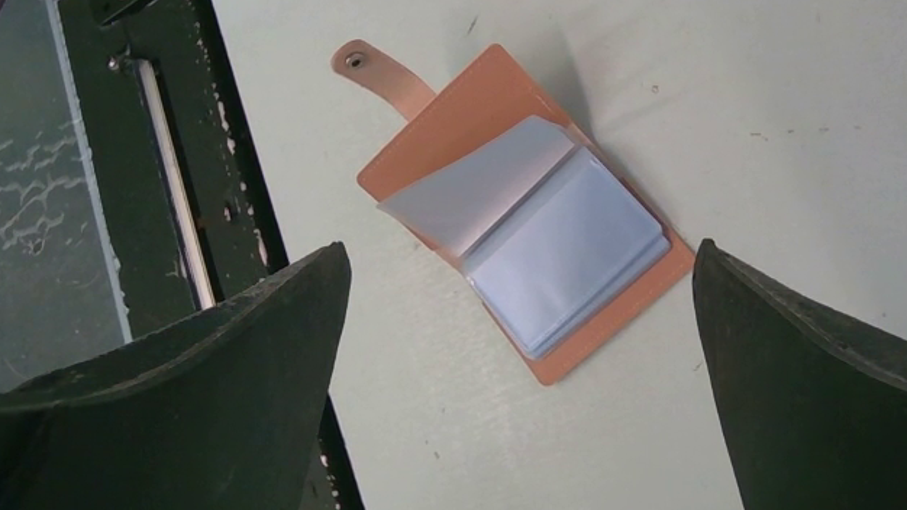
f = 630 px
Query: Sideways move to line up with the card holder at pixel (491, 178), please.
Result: left by 0.016 m
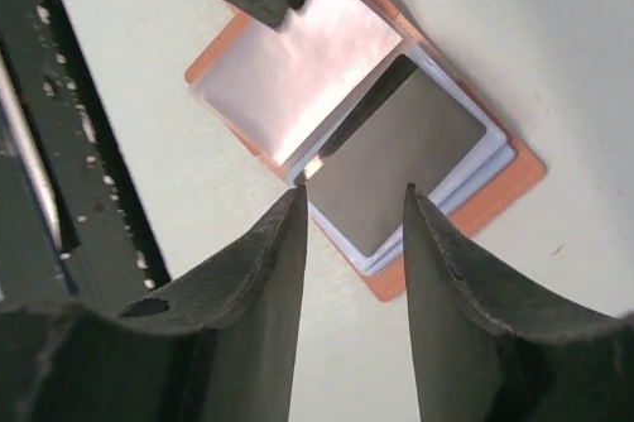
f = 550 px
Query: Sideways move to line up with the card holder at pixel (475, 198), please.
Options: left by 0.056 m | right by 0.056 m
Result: right by 0.056 m
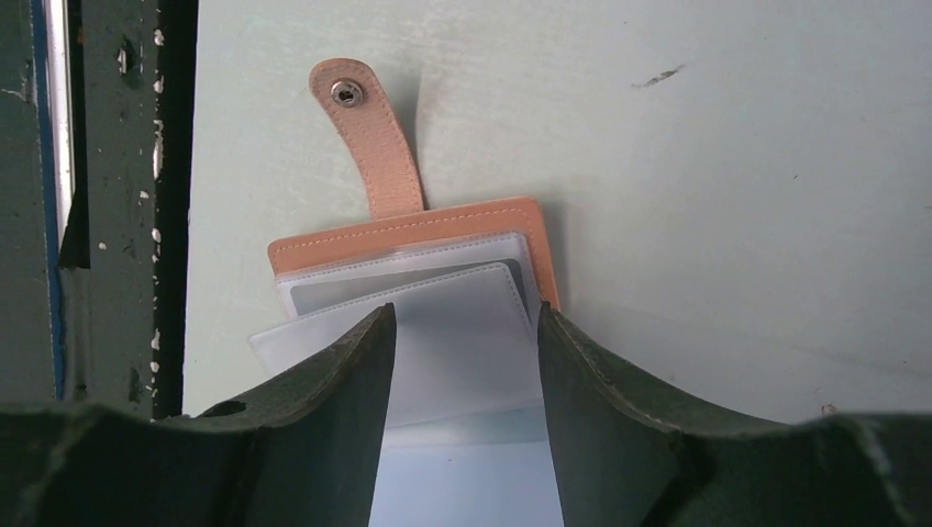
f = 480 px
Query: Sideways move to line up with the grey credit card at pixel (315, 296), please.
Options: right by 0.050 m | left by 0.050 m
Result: left by 0.050 m
